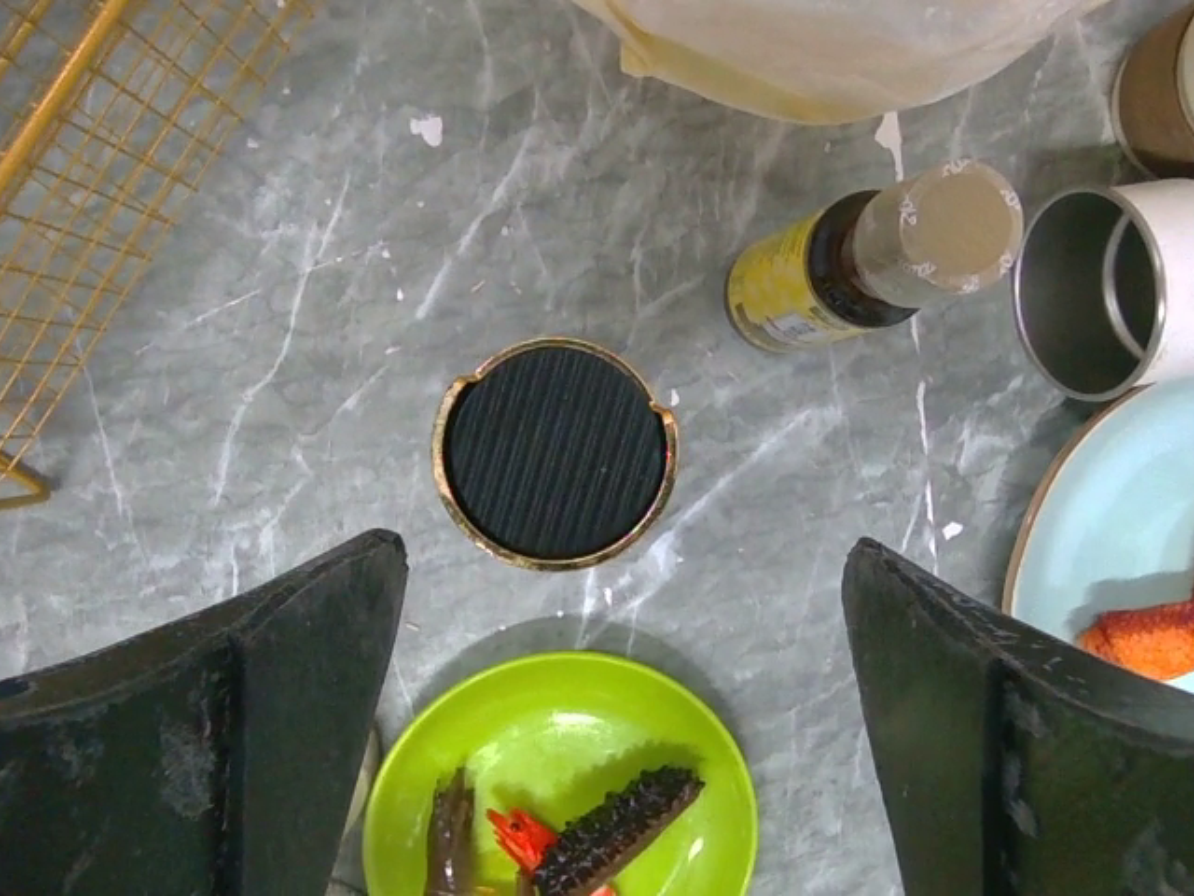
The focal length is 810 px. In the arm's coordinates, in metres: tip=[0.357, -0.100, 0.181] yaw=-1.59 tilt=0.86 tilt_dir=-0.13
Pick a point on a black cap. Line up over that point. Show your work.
Black cap: at (555, 454)
Spot straight below the gripper: (619, 547)
Gap right in the picture ≈ -0.011 m
Gap up in the picture ≈ 0.017 m
Picture right, in the arm's axes = (cos(yaw), sin(yaw)) = (cos(-1.59), sin(-1.59)) = (-0.019, -1.000)
Picture up, in the arm's axes = (-sin(yaw), cos(yaw)) = (1.000, -0.019)
Move = gap right × picture right + gap up × picture up = -0.011 × (-0.019, -1.000) + 0.017 × (1.000, -0.019) = (0.017, 0.011) m
New position = tip + move = (0.357, -0.100) + (0.017, 0.011) = (0.374, -0.089) m
Distance to move = √(0.017² + 0.011²) = 0.02025 m
Lined up already (within 0.02 m)? 0.02025 ≥ 0.02, so no
